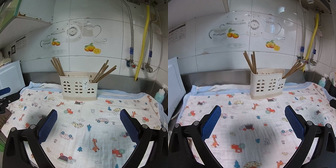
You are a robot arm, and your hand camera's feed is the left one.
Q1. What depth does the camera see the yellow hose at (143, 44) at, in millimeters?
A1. 316 mm

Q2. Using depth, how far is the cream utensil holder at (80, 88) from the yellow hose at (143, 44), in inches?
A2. 17.7 in

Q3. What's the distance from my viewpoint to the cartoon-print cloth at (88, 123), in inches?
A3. 11.8 in

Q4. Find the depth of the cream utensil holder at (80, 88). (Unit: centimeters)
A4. 40.4 cm

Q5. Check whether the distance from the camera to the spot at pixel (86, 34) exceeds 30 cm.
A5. yes

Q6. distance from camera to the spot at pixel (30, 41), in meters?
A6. 0.467 m

